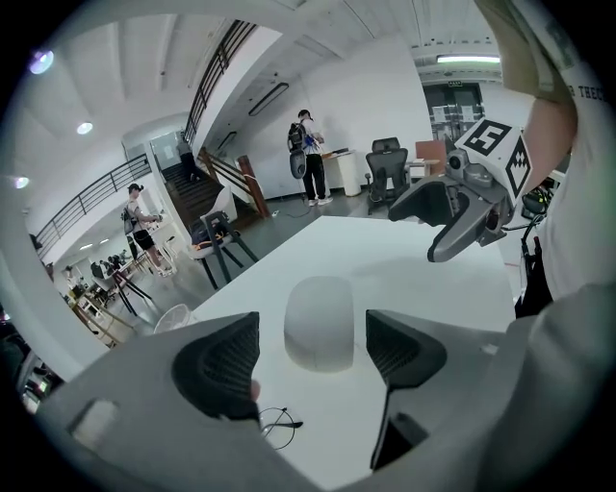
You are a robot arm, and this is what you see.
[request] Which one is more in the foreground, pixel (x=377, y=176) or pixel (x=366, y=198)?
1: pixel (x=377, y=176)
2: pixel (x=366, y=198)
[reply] 1
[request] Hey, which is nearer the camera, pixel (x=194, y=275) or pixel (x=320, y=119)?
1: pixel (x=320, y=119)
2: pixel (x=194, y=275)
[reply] 2
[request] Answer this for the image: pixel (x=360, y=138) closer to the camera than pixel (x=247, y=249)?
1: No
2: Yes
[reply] 1
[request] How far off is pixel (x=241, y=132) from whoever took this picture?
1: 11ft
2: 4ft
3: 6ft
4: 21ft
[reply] 1
